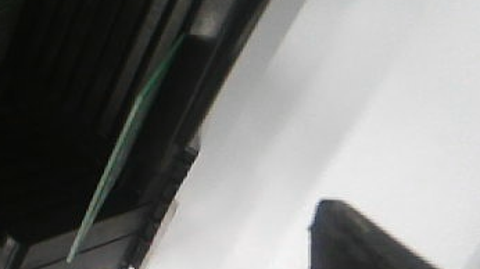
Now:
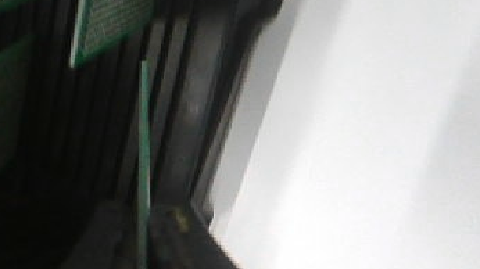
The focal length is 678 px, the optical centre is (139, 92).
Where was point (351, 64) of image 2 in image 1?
[369, 31]
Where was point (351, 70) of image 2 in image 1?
[368, 36]
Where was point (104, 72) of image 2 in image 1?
out of view
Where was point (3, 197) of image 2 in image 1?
out of view
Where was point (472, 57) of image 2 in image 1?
out of view
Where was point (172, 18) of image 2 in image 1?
out of view
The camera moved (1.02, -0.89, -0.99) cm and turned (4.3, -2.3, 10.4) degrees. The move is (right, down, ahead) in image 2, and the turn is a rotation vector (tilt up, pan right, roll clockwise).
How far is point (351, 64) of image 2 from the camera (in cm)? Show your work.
Same point in image 1: (369, 31)
Lens distortion: small
Without the rotation = (369, 31) rotated by (-4.3, 2.3, -10.4) degrees = (388, 38)
Parallax in x = 388 - 351 = 37 px
Pixels from centre = 388 - 139 = 249 px
Depth = (focal length * move right - pixels from centre * move ahead) / parallax = (678 * 1.02 - 249 * (-0.99)) / 37 = (691.56 - (-246.51)) / 37 = 938.07 / 37 = 25.4 cm
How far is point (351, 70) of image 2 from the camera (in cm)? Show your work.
Same point in image 1: (368, 36)
Lens distortion: small
Without the rotation = (368, 36) rotated by (-4.3, 2.3, -10.4) degrees = (388, 43)
Parallax in x = 388 - 351 = 37 px
Pixels from centre = 388 - 139 = 249 px
Depth = (focal length * move right - pixels from centre * move ahead) / parallax = (678 * 1.02 - 249 * (-0.99)) / 37 = (691.56 - (-246.51)) / 37 = 938.07 / 37 = 25.4 cm
